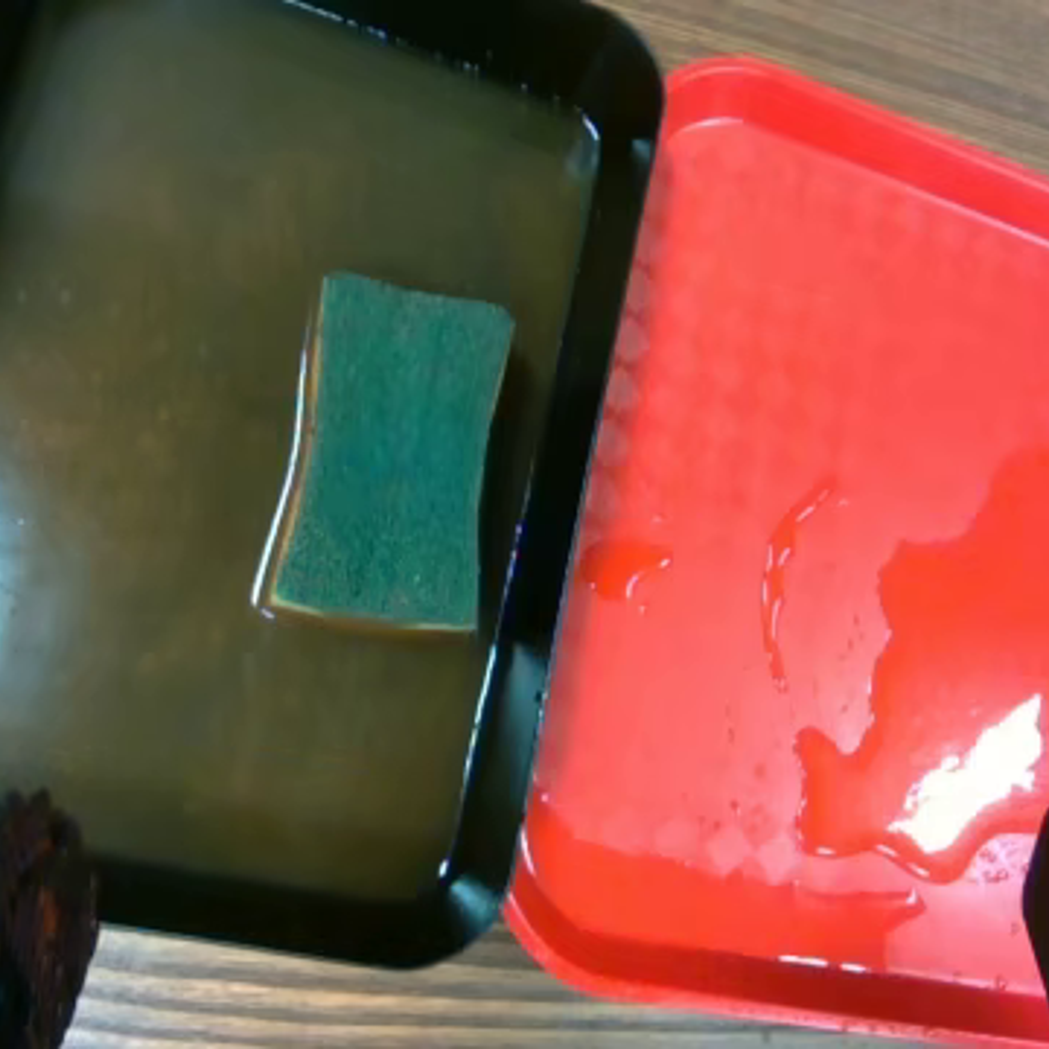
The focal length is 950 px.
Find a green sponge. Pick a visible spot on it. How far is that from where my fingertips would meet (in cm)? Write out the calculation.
Where the fingertips would meet: pixel (552, 862), depth ~ 9.5 cm
Green sponge: pixel (371, 555), depth ~ 24.4 cm
Ahead = object depth - fingertip depth = 24.4 - 9.5 = 14.9 cm
Right of the fingertips ~ -4.8 cm
Down from the fingertips ~ -2.7 cm
Straight-line distance = sqrt(ahead**2 + right**2 + down**2) = sqrt(14.9**2 + (-4.8)**2 + (-2.7)**2) = 15.9 cm
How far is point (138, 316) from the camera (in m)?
0.27
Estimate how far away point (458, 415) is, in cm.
25.6
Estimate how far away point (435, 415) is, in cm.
25.4
